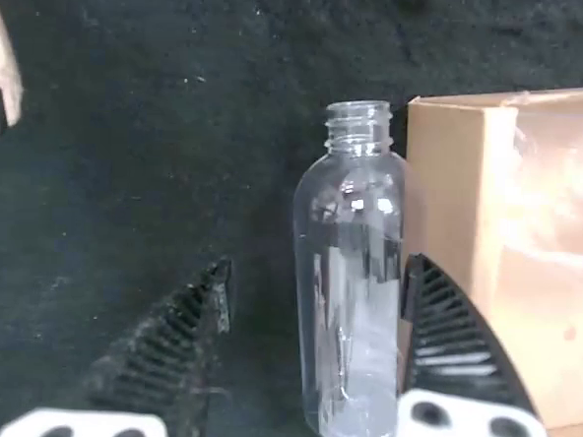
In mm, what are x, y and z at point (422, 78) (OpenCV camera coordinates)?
(45, -48, 155)

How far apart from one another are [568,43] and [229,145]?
122mm

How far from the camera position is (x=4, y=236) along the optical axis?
15.2cm

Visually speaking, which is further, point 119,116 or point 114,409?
point 119,116

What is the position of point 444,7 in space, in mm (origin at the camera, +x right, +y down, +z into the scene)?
(50, -69, 148)

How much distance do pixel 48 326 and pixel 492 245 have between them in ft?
0.499

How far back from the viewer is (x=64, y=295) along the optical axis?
161 mm

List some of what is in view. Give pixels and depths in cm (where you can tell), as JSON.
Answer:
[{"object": "clear bottle", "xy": [355, 280]}, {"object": "cardboard box", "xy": [523, 240], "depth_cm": 18.1}]

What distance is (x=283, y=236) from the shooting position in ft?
0.543

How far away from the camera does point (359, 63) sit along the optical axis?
15.1 cm

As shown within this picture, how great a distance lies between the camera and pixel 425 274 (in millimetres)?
118

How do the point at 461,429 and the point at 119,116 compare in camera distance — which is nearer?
the point at 461,429

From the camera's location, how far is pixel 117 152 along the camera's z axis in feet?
0.488

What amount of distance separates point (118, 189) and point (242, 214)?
4.3cm

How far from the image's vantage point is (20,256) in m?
0.155

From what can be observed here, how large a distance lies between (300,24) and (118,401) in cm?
12.0

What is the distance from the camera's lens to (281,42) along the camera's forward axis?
145mm

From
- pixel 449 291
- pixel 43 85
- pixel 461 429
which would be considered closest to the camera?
pixel 461 429
